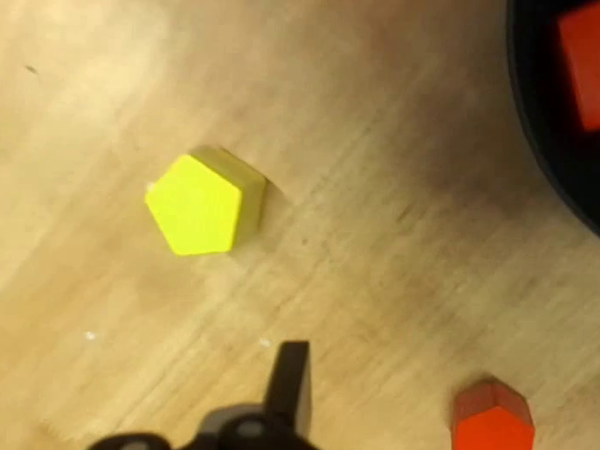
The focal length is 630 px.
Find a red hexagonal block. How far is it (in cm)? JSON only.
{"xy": [492, 443], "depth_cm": 28.4}
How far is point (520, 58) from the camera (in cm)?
21.1
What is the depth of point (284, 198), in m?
0.289
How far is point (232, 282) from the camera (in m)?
0.304
